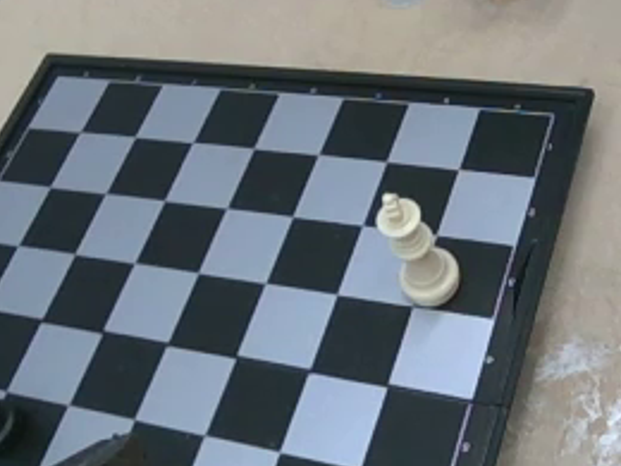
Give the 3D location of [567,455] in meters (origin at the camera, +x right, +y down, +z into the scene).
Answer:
(0.100, 0.087, 0.351)

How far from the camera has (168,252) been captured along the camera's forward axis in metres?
0.453

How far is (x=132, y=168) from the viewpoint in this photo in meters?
0.492

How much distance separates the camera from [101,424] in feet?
1.357

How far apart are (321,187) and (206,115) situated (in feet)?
0.282

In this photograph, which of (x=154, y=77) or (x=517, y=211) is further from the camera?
(x=154, y=77)

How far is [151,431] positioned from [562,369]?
174 millimetres

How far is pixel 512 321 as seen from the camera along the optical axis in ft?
1.209

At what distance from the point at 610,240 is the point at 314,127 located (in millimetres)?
154

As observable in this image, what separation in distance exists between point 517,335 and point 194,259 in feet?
0.520

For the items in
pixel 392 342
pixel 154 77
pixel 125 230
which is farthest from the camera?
pixel 154 77

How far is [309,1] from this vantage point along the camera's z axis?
545mm

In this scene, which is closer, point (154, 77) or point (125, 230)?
point (125, 230)

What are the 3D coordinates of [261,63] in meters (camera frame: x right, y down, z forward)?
(-0.025, -0.092, 0.531)

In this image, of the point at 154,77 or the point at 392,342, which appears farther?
the point at 154,77

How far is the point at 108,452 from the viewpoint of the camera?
0.450 ft

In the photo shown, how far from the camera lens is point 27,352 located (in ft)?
1.475

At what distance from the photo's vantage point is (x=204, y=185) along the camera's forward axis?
46.8 centimetres

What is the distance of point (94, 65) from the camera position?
0.545 metres

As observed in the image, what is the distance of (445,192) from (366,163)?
44 mm

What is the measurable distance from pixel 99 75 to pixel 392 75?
164 mm

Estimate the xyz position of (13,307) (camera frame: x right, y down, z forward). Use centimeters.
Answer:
(-13.9, 3.6, 46.9)

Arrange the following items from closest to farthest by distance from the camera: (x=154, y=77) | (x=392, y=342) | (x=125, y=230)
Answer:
(x=392, y=342), (x=125, y=230), (x=154, y=77)
